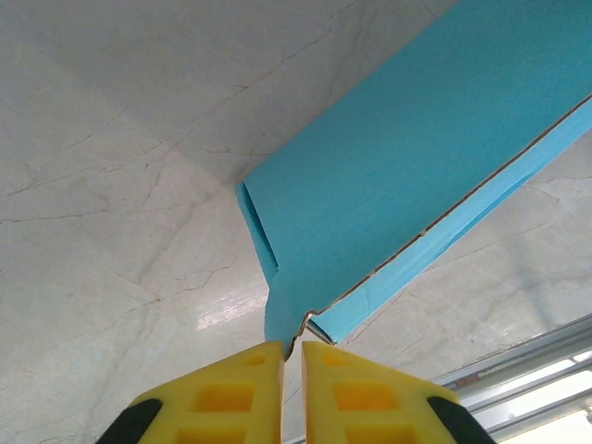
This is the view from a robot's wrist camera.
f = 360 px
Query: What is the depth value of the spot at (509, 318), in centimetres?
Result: 28.3 centimetres
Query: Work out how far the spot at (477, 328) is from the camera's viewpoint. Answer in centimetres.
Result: 28.2 centimetres
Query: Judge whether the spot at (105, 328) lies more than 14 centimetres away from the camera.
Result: Yes
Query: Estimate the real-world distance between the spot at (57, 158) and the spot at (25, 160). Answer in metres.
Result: 0.018 metres
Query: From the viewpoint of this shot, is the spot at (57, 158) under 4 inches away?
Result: No
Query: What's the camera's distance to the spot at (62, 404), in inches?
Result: 9.9 inches
